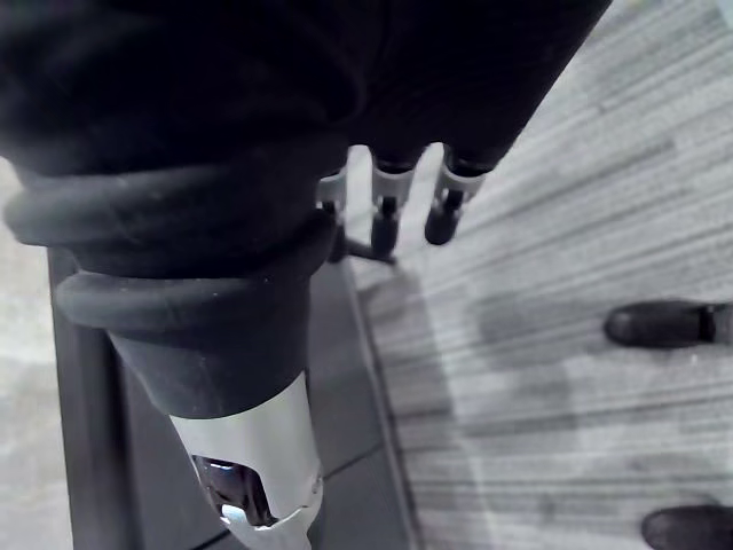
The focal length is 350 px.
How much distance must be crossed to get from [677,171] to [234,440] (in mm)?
670

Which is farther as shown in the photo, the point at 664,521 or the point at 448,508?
the point at 448,508

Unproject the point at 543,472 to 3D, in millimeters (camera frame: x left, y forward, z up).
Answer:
(-312, 598, -313)

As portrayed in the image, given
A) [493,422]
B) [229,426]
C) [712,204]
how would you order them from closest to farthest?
[229,426]
[712,204]
[493,422]

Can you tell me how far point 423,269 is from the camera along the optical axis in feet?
2.414

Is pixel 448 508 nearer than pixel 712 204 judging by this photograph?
No

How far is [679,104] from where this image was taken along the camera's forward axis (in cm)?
49.6

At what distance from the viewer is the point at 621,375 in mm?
533

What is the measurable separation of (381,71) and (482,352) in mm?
655

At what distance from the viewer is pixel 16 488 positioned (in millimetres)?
224

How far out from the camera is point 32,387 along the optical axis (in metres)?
0.247

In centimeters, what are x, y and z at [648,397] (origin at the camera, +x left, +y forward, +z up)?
(-42.3, 51.3, -15.9)

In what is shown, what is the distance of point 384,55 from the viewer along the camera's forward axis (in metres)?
0.062

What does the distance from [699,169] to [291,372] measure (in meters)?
0.661

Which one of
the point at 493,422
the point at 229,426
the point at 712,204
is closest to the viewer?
the point at 229,426

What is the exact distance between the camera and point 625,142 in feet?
1.754

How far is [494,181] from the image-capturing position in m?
0.650

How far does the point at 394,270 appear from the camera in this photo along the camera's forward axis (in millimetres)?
777

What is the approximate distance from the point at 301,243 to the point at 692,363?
64.3 cm

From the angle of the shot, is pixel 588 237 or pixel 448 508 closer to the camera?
pixel 588 237

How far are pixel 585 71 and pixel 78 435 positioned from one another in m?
0.802

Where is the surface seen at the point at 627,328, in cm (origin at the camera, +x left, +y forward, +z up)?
(-40.1, 52.8, -5.9)

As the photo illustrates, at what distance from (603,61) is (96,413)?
0.800m
